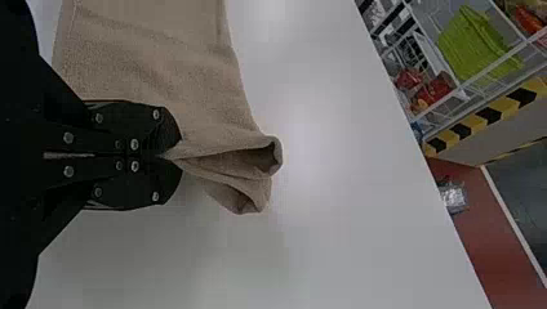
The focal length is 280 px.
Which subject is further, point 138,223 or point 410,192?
point 410,192

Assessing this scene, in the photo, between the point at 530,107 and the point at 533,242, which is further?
the point at 533,242

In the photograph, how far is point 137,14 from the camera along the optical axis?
0.30 m

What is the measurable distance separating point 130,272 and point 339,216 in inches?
8.31

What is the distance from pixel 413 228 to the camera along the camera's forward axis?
368 mm

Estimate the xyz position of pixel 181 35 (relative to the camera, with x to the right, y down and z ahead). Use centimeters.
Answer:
(-10.8, -13.2, 31.2)

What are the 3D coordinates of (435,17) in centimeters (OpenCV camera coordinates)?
(98.3, -84.9, 172.9)

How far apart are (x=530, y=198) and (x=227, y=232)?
3.67 metres

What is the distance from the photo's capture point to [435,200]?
42.7cm

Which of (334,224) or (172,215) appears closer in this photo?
(172,215)

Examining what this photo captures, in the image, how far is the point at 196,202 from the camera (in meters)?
0.24

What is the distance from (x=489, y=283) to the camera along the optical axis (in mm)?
1977

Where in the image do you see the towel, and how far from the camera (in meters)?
(155,71), 0.265 meters

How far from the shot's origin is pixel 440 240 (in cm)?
38.4

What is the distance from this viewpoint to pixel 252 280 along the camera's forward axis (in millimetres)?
233

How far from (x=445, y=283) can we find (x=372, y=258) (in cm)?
12.2

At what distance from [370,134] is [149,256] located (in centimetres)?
34.4

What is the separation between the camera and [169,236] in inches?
8.60
